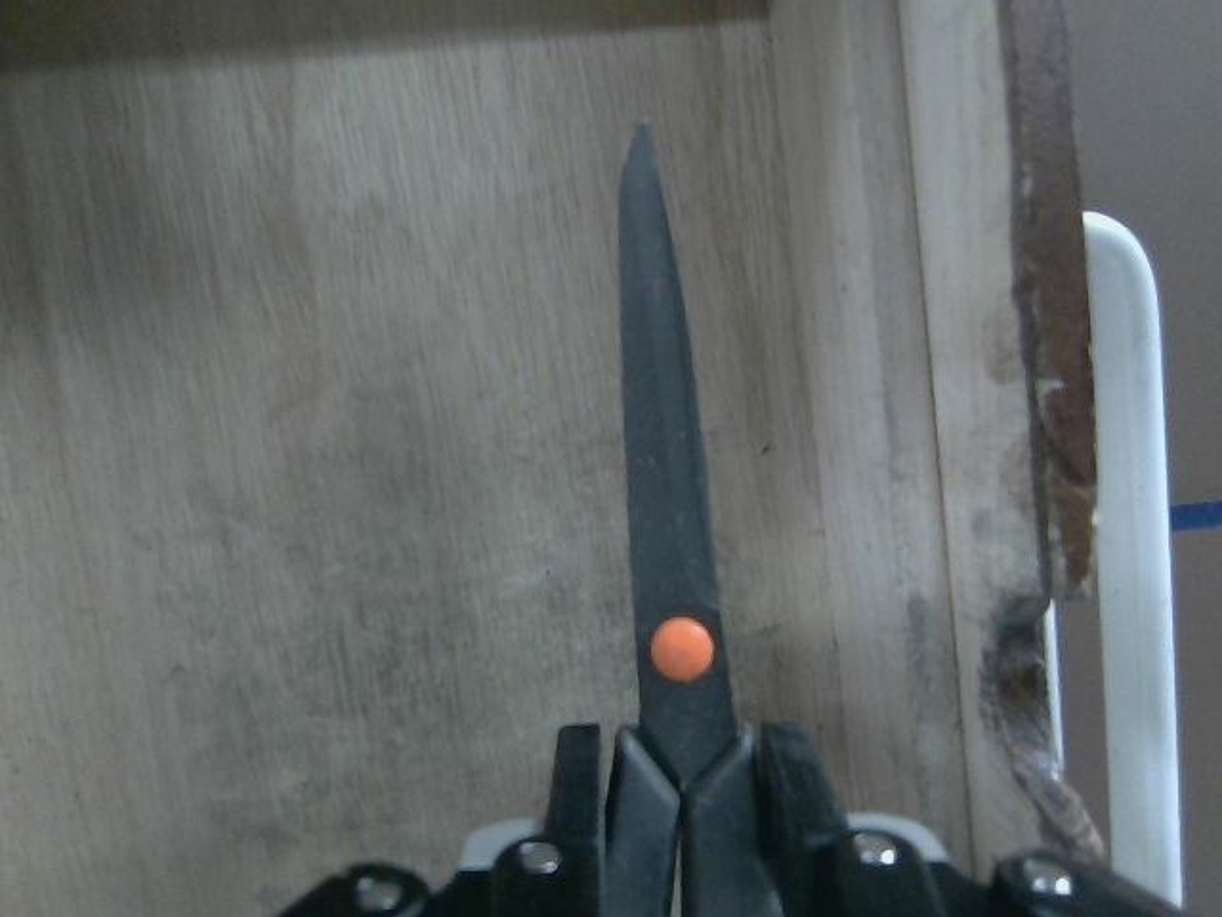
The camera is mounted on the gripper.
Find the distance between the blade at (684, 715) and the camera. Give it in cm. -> 14.5 cm.
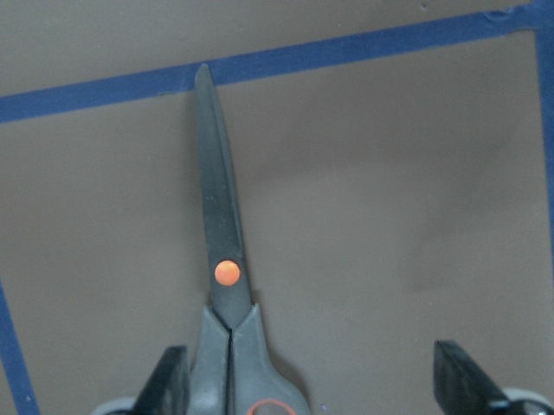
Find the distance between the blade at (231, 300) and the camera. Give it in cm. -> 16.4 cm.
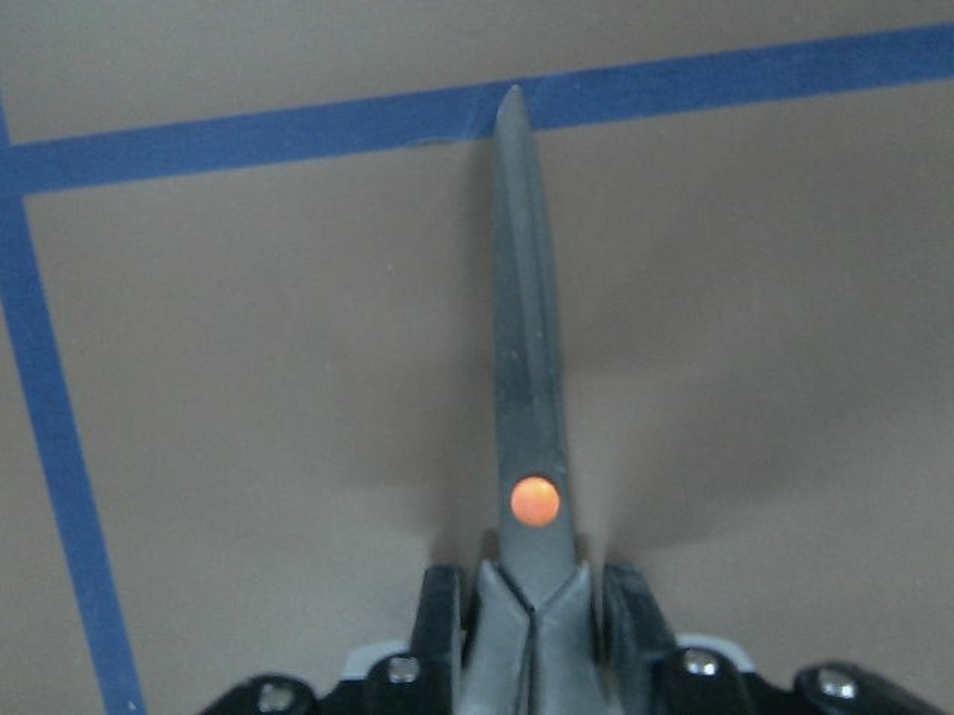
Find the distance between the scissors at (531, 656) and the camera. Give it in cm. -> 14.3 cm.
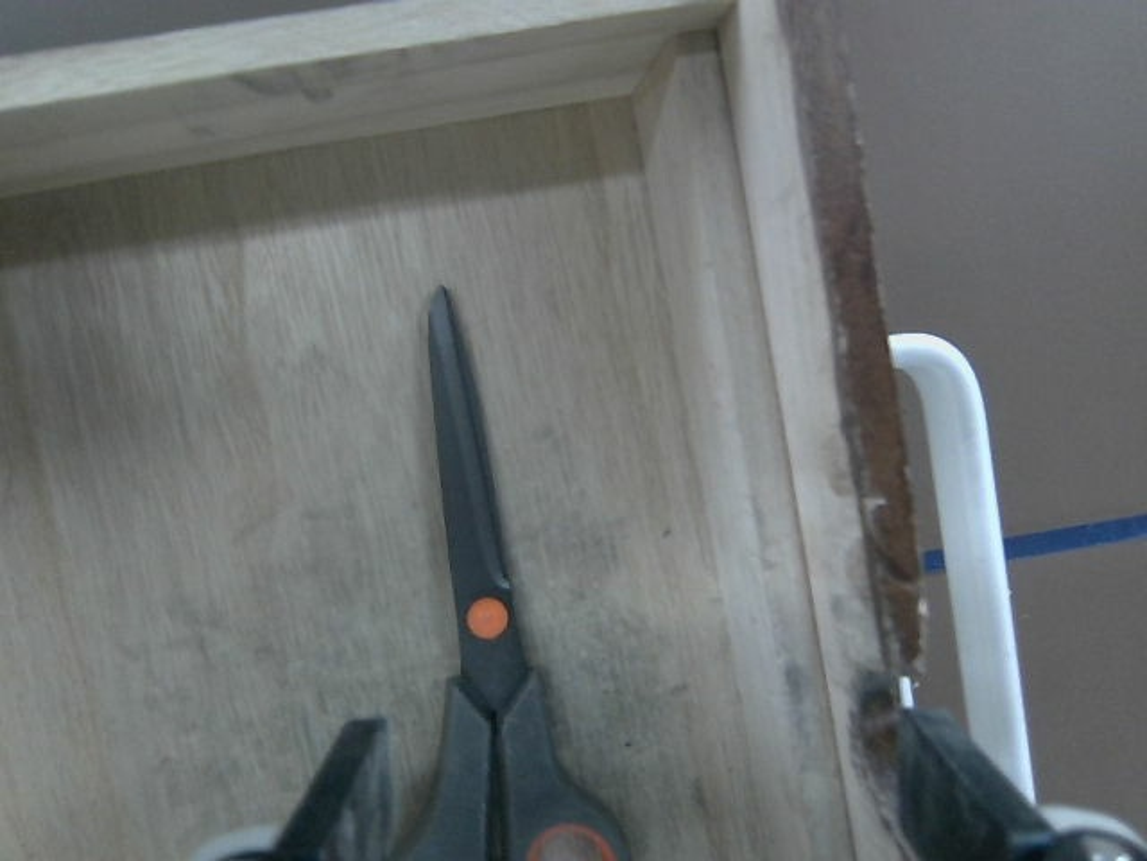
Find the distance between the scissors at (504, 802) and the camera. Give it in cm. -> 20.4 cm.
